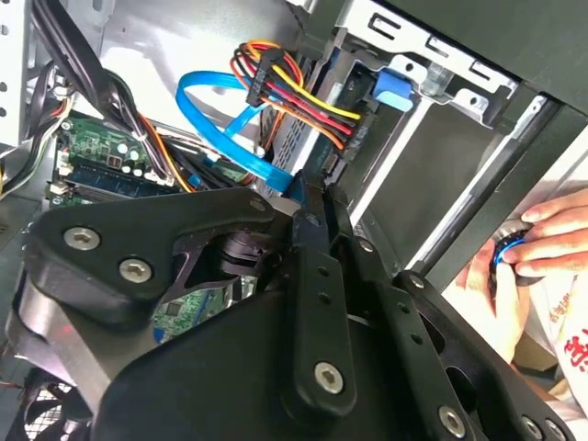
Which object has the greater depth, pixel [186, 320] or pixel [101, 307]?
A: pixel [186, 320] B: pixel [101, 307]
A
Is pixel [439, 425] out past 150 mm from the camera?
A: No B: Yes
A
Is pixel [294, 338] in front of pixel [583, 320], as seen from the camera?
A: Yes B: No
A
